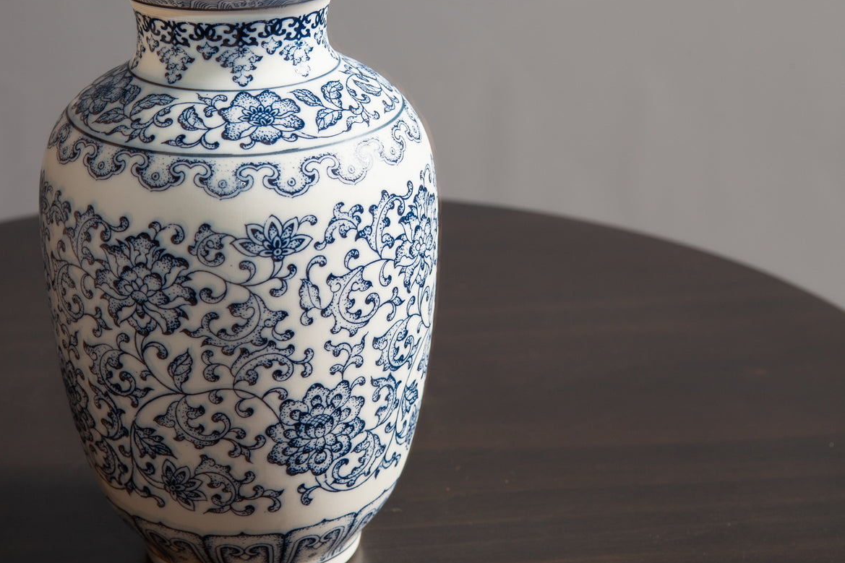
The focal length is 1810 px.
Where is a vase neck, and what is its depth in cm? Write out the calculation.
Position in the image: (233, 46)
Edges: (137, 48), (329, 45)
Size in pixels = sqrt((329 - 137)^2 + (48 - 45)^2) = 192 px
True size: about 7.2 cm
Depth = focal length * true size / size in pixels = 1810 * 7.2 / 192 = 67.9 cm
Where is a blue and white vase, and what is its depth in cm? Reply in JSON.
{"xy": [238, 259], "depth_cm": 65.6}
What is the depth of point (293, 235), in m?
0.656
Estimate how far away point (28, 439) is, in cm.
84.5
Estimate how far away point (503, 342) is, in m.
0.917
